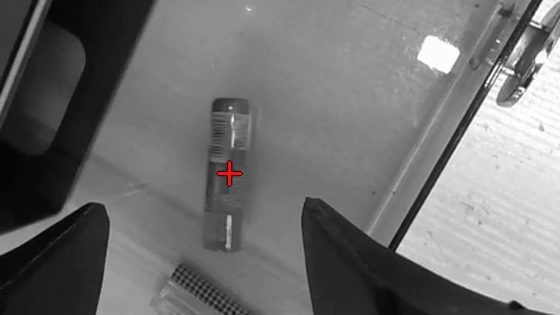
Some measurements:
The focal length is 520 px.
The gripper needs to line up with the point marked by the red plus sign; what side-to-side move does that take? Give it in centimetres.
0.9 cm to the right
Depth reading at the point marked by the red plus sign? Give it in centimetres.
24.2 cm
